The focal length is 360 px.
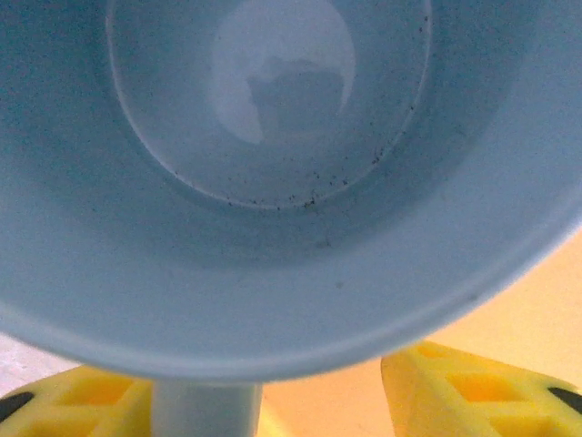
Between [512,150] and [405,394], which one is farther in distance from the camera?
[405,394]

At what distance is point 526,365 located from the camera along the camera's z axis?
11.8 cm

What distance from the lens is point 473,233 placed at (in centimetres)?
3.6

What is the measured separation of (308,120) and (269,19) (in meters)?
0.034

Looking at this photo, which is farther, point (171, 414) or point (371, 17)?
point (371, 17)

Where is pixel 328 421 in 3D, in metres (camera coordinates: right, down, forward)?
(0.016, 0.075, 0.132)

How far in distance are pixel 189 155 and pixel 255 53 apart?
4.0cm

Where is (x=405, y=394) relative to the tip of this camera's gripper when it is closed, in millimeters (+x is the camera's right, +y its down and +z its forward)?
(25, 3, -15)

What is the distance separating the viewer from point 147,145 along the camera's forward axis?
0.117 metres

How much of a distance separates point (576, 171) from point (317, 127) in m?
0.089

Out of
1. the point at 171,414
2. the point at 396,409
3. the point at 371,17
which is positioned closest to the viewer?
the point at 171,414

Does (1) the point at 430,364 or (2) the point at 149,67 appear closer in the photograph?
(1) the point at 430,364

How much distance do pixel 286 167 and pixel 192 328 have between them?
0.082m

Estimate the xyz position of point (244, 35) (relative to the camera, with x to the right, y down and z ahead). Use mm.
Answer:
(-13, -59, 115)

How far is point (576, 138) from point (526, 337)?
4.27 inches

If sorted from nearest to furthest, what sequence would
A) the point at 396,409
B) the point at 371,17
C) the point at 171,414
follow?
the point at 171,414 < the point at 396,409 < the point at 371,17

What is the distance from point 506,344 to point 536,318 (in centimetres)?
1.3

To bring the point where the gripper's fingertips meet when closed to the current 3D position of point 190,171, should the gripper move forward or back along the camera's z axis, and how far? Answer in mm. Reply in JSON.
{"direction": "forward", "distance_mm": 28}

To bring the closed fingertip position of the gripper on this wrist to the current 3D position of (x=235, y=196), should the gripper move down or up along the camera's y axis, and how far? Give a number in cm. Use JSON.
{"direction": "up", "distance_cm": 4.3}

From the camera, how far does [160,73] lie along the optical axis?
0.115 metres

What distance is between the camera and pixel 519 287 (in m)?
0.114

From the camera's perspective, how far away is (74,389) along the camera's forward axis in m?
0.066

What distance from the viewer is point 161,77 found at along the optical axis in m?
0.116

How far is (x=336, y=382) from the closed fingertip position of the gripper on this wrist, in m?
0.047

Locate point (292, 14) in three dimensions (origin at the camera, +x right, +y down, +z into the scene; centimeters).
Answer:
(0.2, -6.5, 11.1)

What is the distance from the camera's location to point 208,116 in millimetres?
120

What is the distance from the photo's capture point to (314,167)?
0.116 meters
